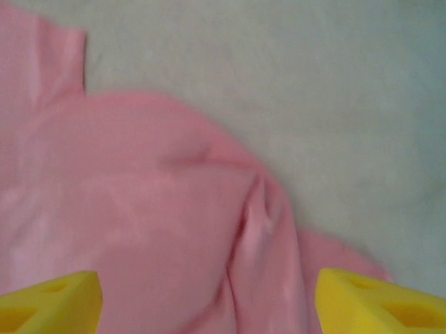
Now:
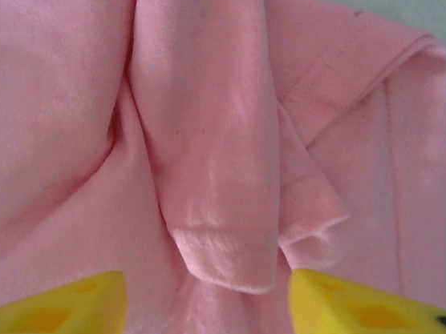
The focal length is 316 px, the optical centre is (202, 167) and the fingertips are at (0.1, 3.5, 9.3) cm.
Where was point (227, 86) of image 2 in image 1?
[280, 280]
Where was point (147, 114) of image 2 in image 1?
[237, 291]
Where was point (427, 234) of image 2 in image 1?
out of view
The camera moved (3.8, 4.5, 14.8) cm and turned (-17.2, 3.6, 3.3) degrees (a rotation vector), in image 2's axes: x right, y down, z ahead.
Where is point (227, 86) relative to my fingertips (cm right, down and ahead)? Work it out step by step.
In image 1: (280, 280)
Lens distortion: small
Corrected for the turn = (280, 280) rotated by (17.2, -3.6, -3.3) degrees = (259, 176)
Shift in y = 176 − 86 = 90 px
Pixels from centre = 176 − 167 = 9 px
Depth = (focal length × move down − pixels from centre × move ahead) / shift = (316 × 4.5 − 9 × 14.8) / 90 = (1422 − 133.2) / 90 = 1288.8 / 90 = 14.3 cm
Right of the camera = (x − centre x) × depth / focal length = (227 − 202) × 14.3 / 316 = 1.1 cm
Down from the camera = (y − centre y) × depth / focal length = (86 − 167) × 14.3 / 316 = -3.7 cm
From the fingertips = (right, down, depth) − fingertips = (1.1, -3.7, 14.3) − (0.1, 3.5, 9.3) = (1.0, -7.2, 5.0) cm
Would the fingertips close on that exact spot? no
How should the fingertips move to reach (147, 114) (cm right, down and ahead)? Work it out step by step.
In image 1: (237, 291)
Lens distortion: small
Corrected for the turn = (237, 291) rotated by (17.2, -3.6, -3.3) degrees = (219, 189)
Shift in y = 189 − 114 = 75 px
Pixels from centre = 189 − 167 = 22 px
Depth = (focal length × move down − pixels from centre × move ahead) / shift = (316 × 4.5 − 22 × 14.8) / 75 = (1422 − 325.6) / 75 = 1096.4 / 75 = 14.6 cm
Right of the camera = (x − centre x) × depth / focal length = (147 − 202) × 14.6 / 316 = -2.5 cm
Down from the camera = (y − centre y) × depth / focal length = (114 − 167) × 14.6 / 316 = -2.4 cm
From the fingertips = (right, down, depth) − fingertips = (-2.5, -2.4, 14.6) − (0.1, 3.5, 9.3) = (-2.6, -5.9, 5.3) cm
Would the fingertips close on that exact spot? no
